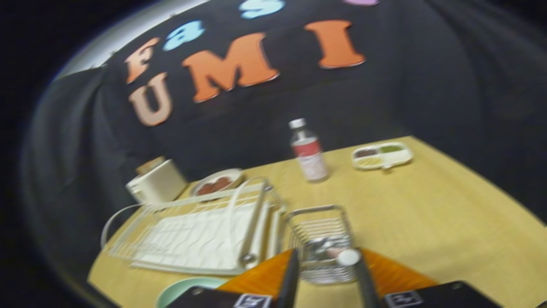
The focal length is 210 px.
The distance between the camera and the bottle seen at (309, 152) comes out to 45.6 centimeters.
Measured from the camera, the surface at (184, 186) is 76.1 centimeters away.
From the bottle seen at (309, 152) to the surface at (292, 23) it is 47.0 centimeters.
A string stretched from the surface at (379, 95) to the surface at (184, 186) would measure 78.4 centimeters.
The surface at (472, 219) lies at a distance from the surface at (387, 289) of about 27.7 centimeters.
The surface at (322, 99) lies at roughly 61.7 centimeters from the camera.
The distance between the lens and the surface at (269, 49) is 57.6 centimeters.
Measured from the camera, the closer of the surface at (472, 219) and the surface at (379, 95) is the surface at (472, 219).
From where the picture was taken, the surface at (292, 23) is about 53.0 centimeters away.
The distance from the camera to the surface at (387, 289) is 6.7 centimeters.
